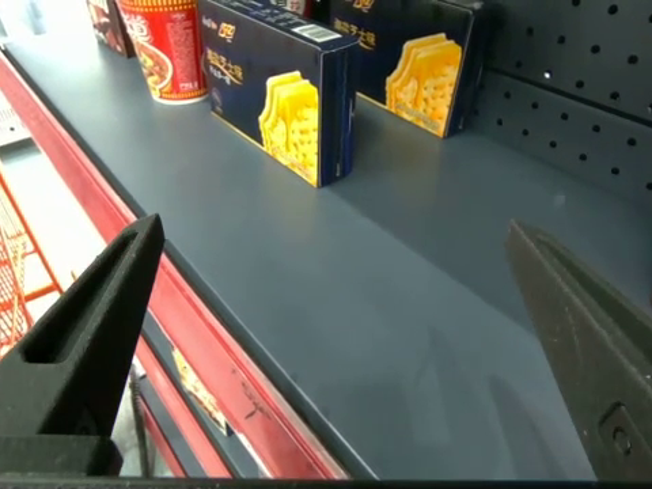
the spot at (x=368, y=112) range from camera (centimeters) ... 44.5
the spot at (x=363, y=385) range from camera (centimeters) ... 25.2
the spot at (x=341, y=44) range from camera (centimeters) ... 31.0
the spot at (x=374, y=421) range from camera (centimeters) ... 23.8
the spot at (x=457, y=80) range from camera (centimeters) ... 40.2
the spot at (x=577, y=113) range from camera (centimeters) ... 37.7
